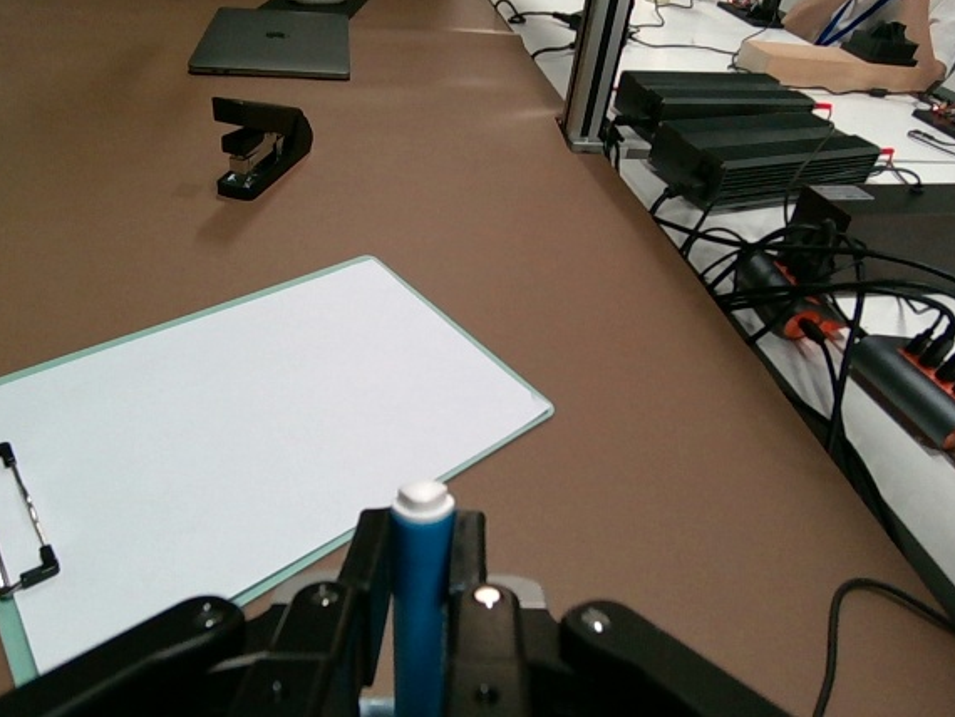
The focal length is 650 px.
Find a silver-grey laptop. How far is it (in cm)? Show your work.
Position in the image: (268, 42)
Edges: (202, 40), (350, 46)
Apparent size = sqrt((350 - 202)**2 + (46 - 40)**2) = 148 px
Actual size ~ 21.1 cm
Distance from the camera = focal length * actual size / apparent size = 650 * 21.1 / 148 = 92.7 cm
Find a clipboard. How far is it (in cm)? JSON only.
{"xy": [201, 453], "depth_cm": 36.9}
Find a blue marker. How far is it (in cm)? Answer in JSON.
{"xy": [421, 515], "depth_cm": 15.2}
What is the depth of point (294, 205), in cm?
60.6
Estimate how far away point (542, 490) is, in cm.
37.7
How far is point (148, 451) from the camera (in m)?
0.365
